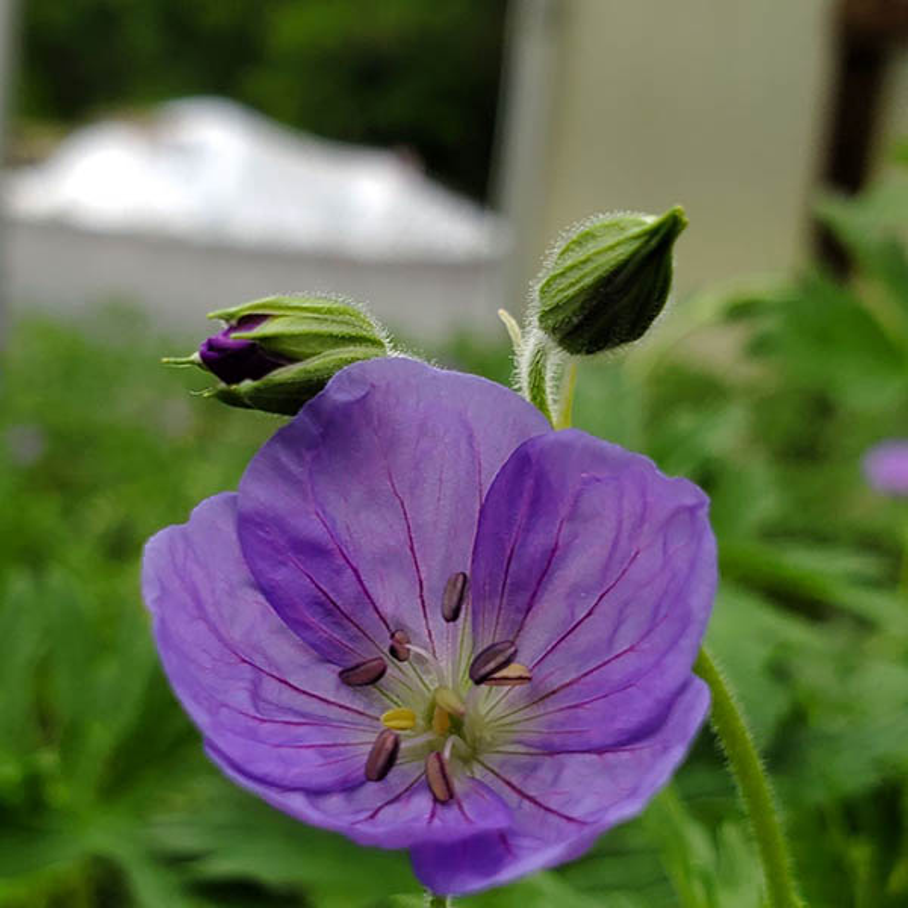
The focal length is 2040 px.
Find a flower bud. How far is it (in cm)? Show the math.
Location: (285, 350)
Edges: (165, 360), (380, 329)
Apparent size = √((380 - 165)² + (360 - 329)²) = 217 px
Physical size ≈ 1.5 cm
Depth = focal length × physical size / apparent size = 2040 × 1.5 / 217 = 14.1 cm
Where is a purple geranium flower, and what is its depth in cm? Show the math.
Location: (439, 622)
Edges: (149, 554), (702, 686)
Apparent size = √((702 - 149)² + (686 - 554)²) = 569 px
Physical size ≈ 3.9 cm
Depth = focal length × physical size / apparent size = 2040 × 3.9 / 569 = 14.0 cm
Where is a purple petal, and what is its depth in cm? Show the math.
Location: (590, 589)
Edges: (584, 435), (597, 746)
Apparent size = √((597 - 584)² + (746 - 435)²) = 311 px
Physical size ≈ 2.1 cm
Depth = focal length × physical size / apparent size = 2040 × 2.1 / 311 = 13.8 cm
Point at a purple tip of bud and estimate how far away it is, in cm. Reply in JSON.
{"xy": [238, 353], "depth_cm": 13.9}
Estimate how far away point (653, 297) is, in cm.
14.1
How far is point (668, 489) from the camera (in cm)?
13.0
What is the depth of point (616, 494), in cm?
13.4
